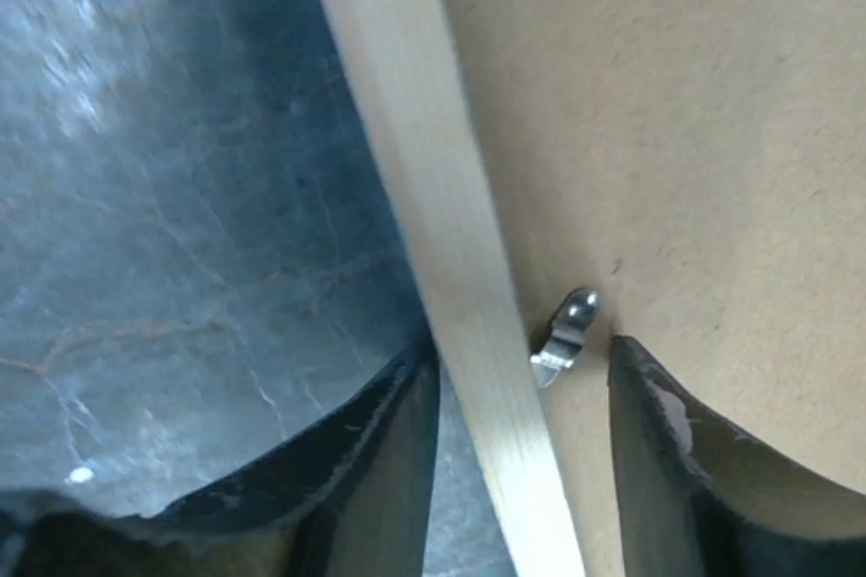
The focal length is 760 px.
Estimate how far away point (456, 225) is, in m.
0.123
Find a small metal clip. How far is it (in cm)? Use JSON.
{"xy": [558, 351], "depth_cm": 14.9}
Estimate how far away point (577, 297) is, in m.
0.145
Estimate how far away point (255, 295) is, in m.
0.133
